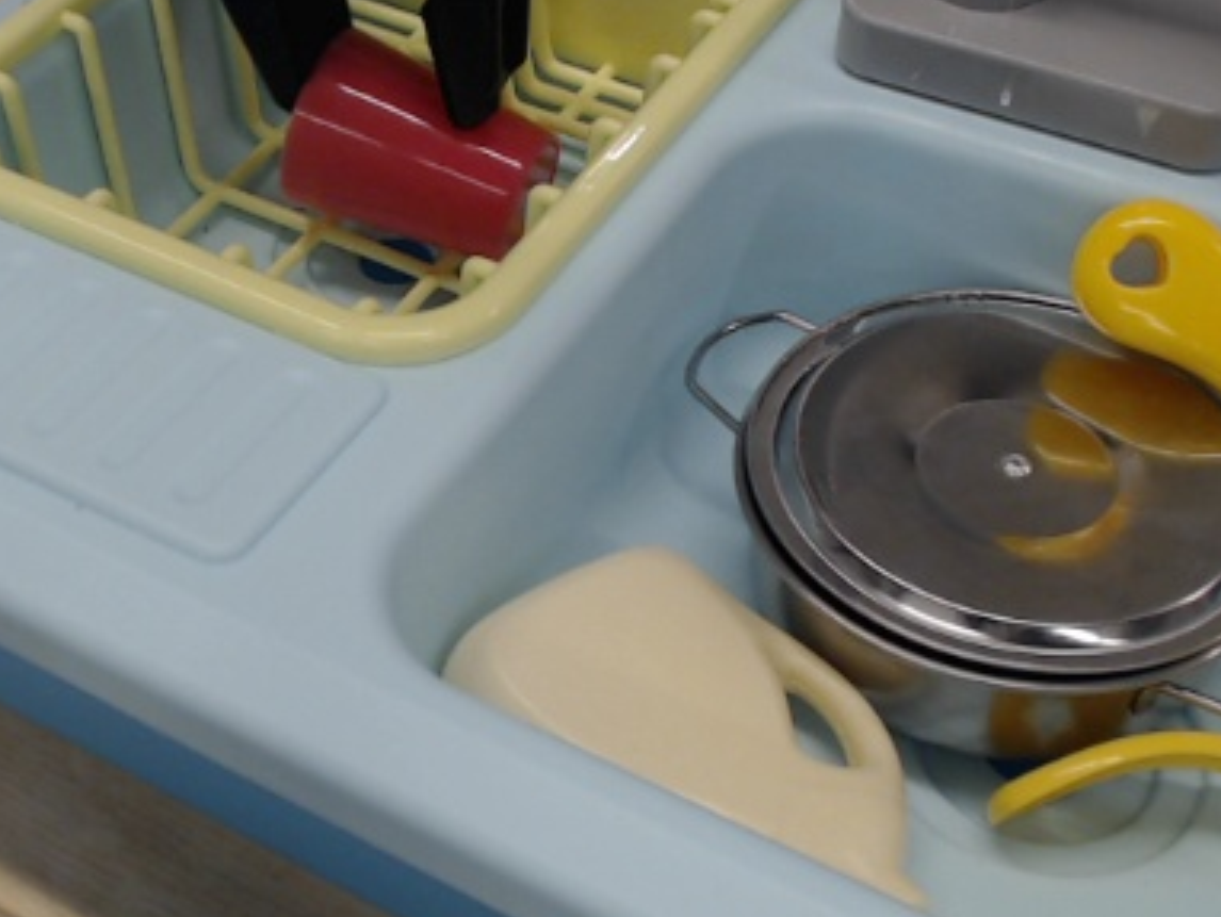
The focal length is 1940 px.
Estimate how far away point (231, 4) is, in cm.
42.2
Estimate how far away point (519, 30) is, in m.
0.430
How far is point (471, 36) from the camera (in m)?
0.407
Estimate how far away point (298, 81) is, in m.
0.436
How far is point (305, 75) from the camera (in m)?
0.439
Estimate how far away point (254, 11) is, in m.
0.421
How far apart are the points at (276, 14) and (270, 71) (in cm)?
1.5
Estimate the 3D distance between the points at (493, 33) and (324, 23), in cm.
5.5
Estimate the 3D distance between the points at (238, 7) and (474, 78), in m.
0.054
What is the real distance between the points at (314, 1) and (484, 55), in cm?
5.1
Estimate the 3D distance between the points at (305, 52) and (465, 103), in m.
0.042
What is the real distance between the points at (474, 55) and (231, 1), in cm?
5.5
